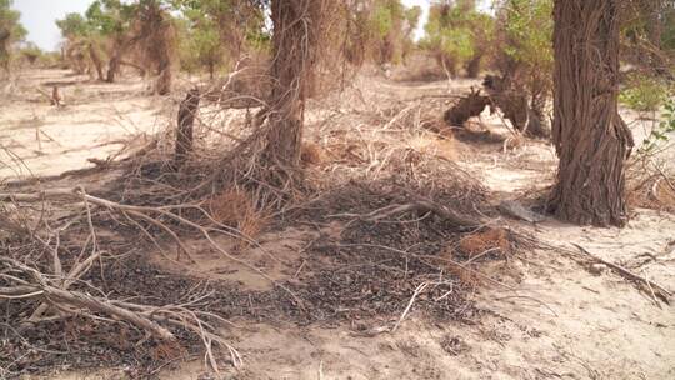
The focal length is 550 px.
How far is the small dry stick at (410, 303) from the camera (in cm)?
297.3
